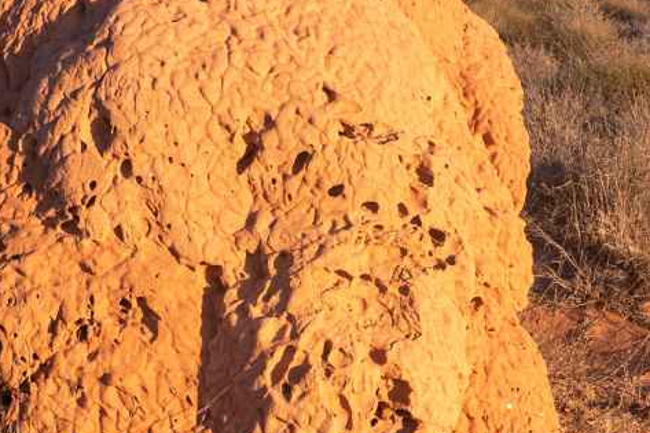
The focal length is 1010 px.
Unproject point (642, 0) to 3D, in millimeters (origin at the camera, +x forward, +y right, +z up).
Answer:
(10706, 3370, 2290)

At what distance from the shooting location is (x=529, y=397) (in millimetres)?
2715

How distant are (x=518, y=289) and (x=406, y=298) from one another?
0.65 metres

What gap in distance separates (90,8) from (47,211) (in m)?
0.57

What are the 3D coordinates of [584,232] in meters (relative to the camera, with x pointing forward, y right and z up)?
(4.80, 1.23, -0.08)

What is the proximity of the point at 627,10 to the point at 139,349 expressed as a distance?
29.0ft

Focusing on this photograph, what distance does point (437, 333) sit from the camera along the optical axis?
2400 mm

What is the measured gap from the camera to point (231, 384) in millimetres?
2322

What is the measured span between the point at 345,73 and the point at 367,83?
0.06m

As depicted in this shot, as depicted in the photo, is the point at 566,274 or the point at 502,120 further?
the point at 566,274

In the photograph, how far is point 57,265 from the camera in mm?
2377

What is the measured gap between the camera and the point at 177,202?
237 centimetres

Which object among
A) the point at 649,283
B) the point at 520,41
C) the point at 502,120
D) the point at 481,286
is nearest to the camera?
the point at 481,286

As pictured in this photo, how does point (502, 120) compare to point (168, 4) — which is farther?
point (502, 120)

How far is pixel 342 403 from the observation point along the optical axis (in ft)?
7.45

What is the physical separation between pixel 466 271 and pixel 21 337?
43.1 inches

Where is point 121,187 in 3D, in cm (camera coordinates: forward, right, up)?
(237, -47, 7)

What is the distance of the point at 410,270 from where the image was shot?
2446 mm

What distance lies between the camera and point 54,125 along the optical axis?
2409 millimetres

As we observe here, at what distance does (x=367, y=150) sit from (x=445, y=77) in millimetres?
843

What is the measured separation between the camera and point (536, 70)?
750 cm

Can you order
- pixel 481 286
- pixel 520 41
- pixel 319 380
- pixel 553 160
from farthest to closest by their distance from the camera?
pixel 520 41
pixel 553 160
pixel 481 286
pixel 319 380

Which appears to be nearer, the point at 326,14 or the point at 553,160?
the point at 326,14
